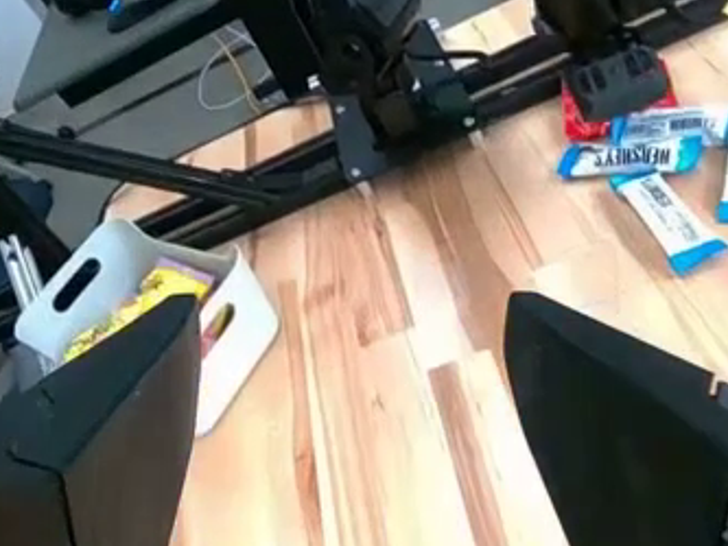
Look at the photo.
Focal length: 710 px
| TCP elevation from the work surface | 12.5 inches |
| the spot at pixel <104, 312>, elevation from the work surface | 1.2 inches |
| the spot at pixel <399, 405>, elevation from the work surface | 0.0 inches |
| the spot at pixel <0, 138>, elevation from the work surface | 7.4 inches |
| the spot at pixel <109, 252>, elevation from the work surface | 2.3 inches |
